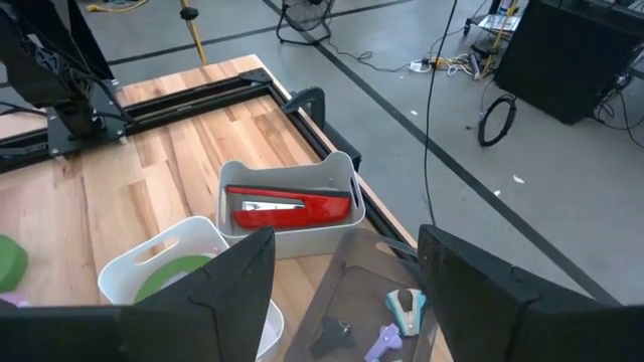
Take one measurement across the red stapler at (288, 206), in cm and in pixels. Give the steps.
Real span ≈ 16.0 cm
Endpoints: (242, 206), (349, 206)
Span in pixels = 349 - 242 = 107 px
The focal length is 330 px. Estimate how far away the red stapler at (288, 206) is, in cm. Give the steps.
Depth = focal length * real span / span in pixels = 330 * 16.0 / 107 = 49.3 cm
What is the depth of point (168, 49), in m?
2.547
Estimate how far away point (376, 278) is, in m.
0.454
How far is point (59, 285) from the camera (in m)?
0.439
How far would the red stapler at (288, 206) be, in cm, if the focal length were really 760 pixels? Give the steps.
Depth = focal length * real span / span in pixels = 760 * 16.0 / 107 = 113.6 cm
